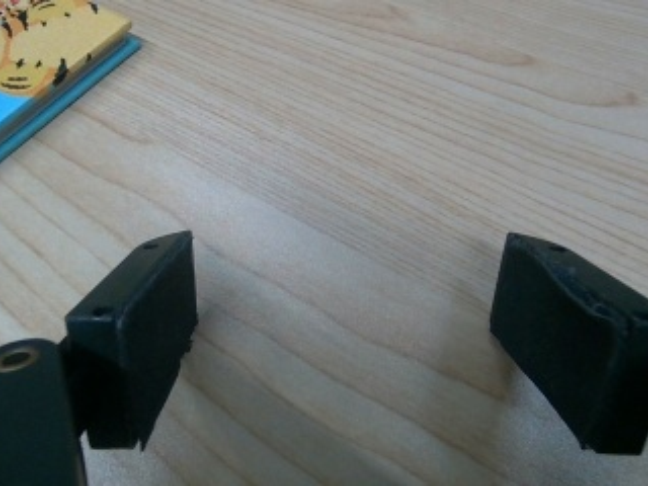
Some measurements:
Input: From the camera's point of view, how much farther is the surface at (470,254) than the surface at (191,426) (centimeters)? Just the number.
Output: 2.2
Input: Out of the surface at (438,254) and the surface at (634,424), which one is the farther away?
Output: surface at (438,254)
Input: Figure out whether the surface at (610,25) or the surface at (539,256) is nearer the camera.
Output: surface at (539,256)
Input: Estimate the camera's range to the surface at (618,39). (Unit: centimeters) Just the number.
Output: 15.7
